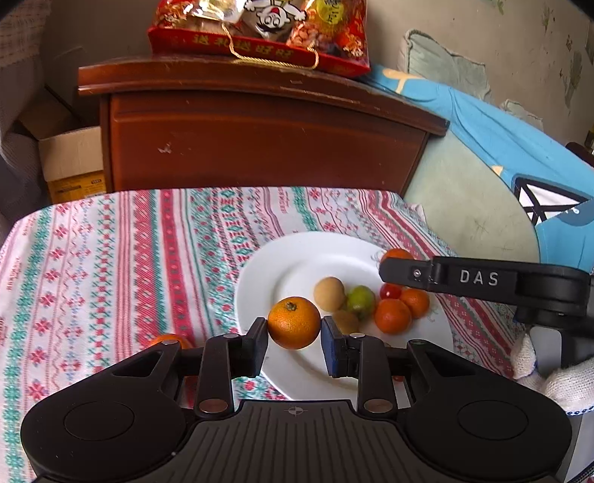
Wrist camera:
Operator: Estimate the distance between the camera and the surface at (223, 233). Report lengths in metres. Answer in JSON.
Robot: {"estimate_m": 0.285}
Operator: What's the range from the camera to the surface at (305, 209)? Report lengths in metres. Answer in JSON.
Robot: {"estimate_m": 0.360}
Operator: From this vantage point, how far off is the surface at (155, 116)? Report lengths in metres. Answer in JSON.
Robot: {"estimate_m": 0.241}
